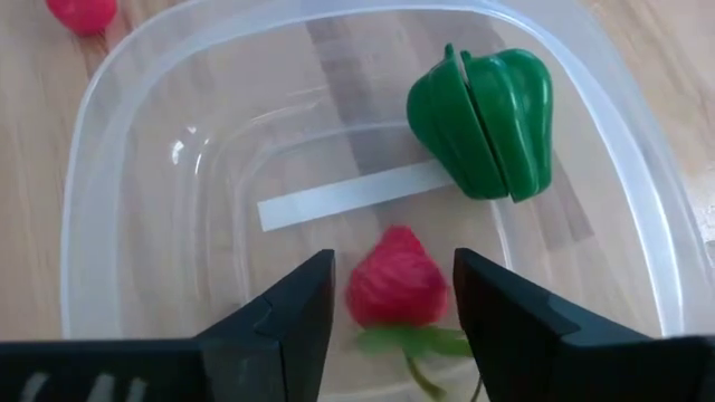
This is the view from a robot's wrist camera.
Q1. Tell me which of the strawberry near (396, 278) and the surface at (591, 124) is more distant from the lens. Tell me briefly.
A1. The surface at (591, 124) is further away.

Q2. Depth estimate for the surface at (80, 228), please. Measure in cm. A rough figure will do. Tell me briefly.
A2. About 14cm from the camera.

Q3. Is the tupperware near (101, 145) more than 22cm from where the picture was taken?
A3. Nope.

Q4. How far is the surface at (141, 185) from where the picture was taken, in cm? A rough figure will do. Tell me briefly.
A4. Close to 14cm.

Q5. Do you think the surface at (265, 220) or the surface at (547, 169) is closer to the camera? Tell me briefly.
A5. The surface at (547, 169) is nearer.

Q6. Depth reading at the surface at (186, 51), in cm? A rough figure will do. Tell me briefly.
A6. 16cm.

